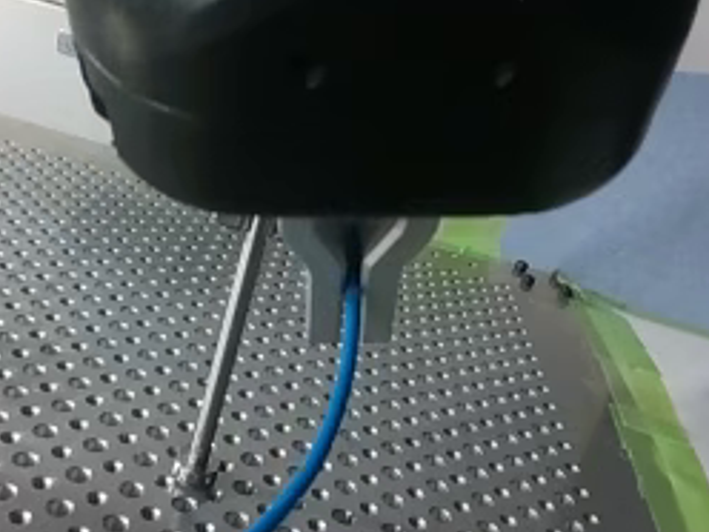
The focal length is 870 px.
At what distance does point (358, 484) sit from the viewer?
0.36m

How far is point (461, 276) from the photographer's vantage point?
0.65m

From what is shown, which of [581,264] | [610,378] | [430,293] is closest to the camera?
[610,378]

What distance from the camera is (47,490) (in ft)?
0.97

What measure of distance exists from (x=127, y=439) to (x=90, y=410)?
21 mm

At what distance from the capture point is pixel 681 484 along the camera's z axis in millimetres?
442

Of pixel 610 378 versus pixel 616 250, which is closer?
pixel 610 378

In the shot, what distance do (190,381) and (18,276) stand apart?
11.8 cm

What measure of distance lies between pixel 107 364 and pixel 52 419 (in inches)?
2.09

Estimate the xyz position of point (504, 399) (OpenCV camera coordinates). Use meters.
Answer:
(0.080, 0.072, 0.473)

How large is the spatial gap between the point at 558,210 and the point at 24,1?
710 mm

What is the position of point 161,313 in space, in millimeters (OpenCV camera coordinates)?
(-100, 25, 446)

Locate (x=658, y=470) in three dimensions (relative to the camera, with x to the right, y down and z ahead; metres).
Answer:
(0.153, 0.103, 0.451)

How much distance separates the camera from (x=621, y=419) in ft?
1.62

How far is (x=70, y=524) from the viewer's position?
0.927 ft

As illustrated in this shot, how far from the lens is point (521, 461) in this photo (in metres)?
0.42

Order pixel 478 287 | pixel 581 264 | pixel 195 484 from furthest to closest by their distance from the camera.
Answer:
pixel 581 264 > pixel 478 287 > pixel 195 484

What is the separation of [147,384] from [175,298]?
0.10 metres

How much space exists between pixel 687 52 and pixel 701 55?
0.069 feet

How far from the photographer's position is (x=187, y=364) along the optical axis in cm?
40.7

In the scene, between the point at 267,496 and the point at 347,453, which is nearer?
the point at 267,496

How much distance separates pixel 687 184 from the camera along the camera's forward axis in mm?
981

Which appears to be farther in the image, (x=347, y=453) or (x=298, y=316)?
(x=298, y=316)
